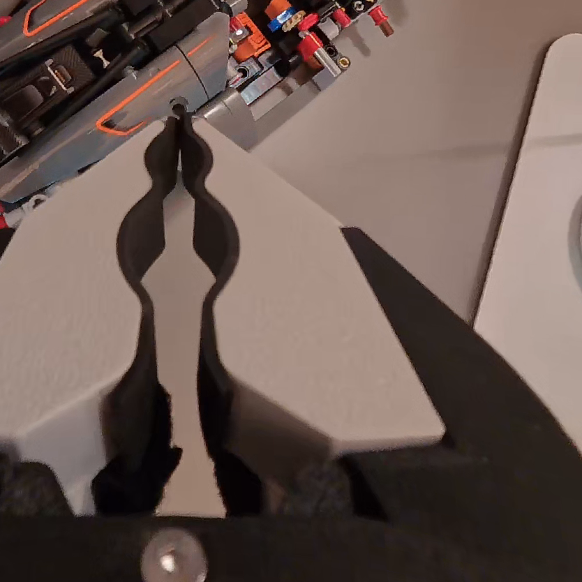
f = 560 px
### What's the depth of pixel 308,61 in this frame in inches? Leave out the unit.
10.5

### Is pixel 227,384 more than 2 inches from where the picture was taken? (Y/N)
Y.

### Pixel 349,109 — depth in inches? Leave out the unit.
11.2

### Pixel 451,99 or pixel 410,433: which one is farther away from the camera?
pixel 451,99

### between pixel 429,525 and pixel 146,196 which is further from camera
pixel 146,196

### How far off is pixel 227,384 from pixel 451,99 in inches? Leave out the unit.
11.0

